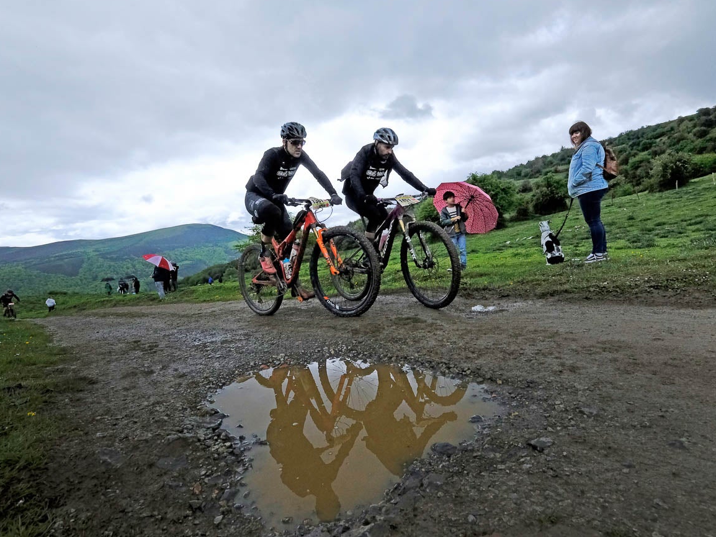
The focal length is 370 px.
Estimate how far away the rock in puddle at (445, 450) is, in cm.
187.0
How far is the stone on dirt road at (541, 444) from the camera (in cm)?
178.7
